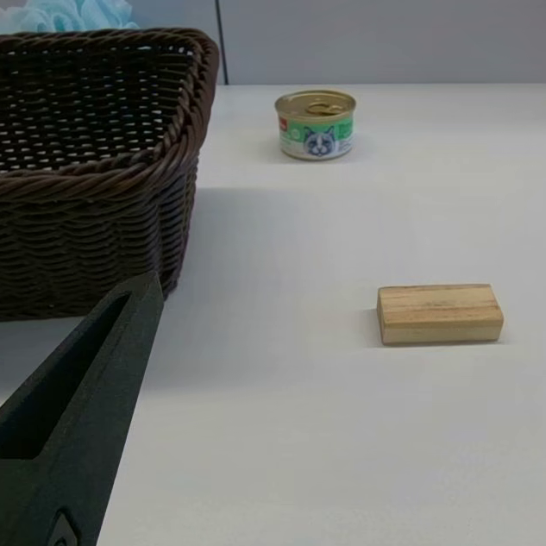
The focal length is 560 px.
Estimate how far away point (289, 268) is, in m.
0.396
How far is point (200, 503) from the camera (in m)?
0.261
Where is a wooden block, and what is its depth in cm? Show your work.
Position in the image: (441, 312)
Edge pixels: (378, 316), (502, 312)
Size in the image = √((502 - 378)² + (316 - 312)²) = 124 px
Physical size ≈ 7.3 cm
Depth = focal length · physical size / size in the image = 560 · 7.3 / 124 = 33.0 cm
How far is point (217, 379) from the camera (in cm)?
31.9
